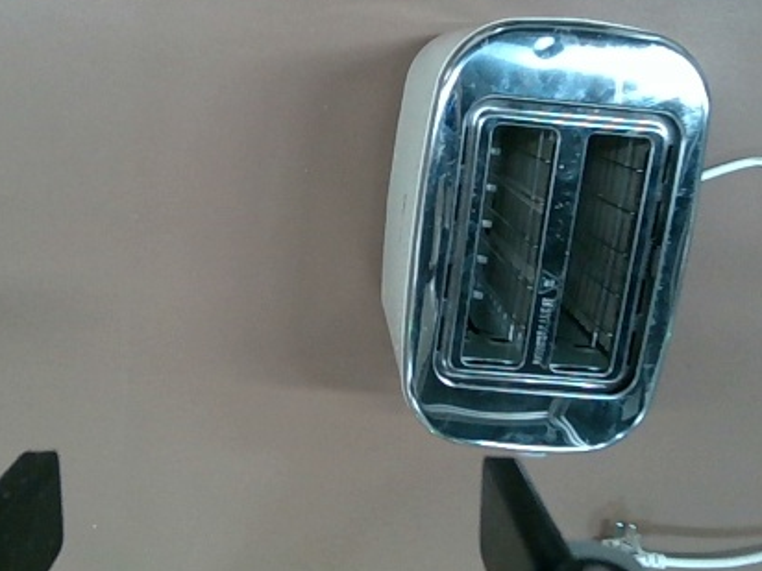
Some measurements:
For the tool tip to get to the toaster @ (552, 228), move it 13.6 cm right, 2.5 cm up and 22.8 cm forward.
